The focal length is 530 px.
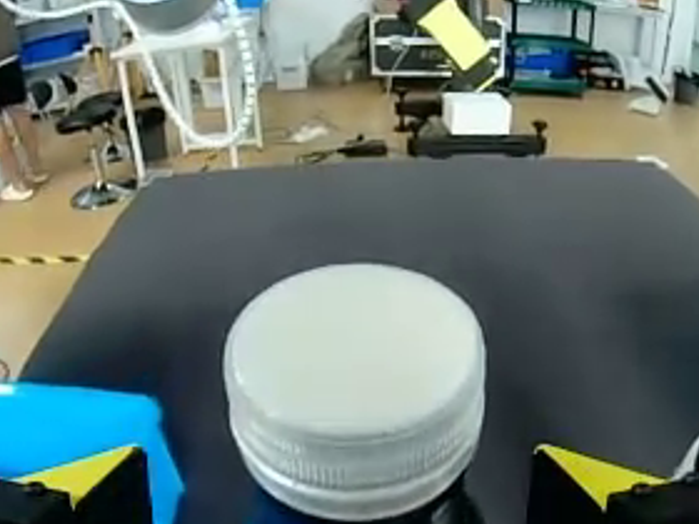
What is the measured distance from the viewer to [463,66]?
28.4 cm

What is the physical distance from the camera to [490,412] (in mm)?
307

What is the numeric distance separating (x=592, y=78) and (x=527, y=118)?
3.755 feet

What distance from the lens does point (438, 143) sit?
2379mm

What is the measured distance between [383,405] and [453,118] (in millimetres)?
2456

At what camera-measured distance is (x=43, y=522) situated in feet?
0.215

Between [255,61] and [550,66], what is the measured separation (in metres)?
2.218

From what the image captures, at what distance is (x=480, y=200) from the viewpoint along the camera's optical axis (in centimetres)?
54.0

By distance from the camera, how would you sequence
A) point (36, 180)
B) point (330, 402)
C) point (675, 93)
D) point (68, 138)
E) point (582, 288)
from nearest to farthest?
point (330, 402)
point (582, 288)
point (36, 180)
point (68, 138)
point (675, 93)

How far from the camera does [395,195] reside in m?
0.556

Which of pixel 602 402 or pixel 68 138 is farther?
pixel 68 138

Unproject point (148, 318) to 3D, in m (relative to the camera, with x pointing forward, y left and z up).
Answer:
(0.395, 0.159, -0.044)

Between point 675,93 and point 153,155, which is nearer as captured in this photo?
point 153,155

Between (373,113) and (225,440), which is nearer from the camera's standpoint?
(225,440)

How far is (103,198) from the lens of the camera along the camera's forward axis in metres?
2.319

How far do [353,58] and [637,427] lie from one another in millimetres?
3842

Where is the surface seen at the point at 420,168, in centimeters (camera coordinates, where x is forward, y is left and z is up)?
(61.6, -8.4, 11.1)

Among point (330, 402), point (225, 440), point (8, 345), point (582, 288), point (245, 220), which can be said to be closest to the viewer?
point (330, 402)

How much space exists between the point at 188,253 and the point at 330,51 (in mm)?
3641

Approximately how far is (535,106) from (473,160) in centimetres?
301.0

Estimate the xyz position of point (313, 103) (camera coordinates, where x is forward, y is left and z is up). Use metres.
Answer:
(3.422, 0.245, 1.060)

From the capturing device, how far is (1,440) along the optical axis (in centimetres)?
24.7

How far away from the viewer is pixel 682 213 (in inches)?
20.06
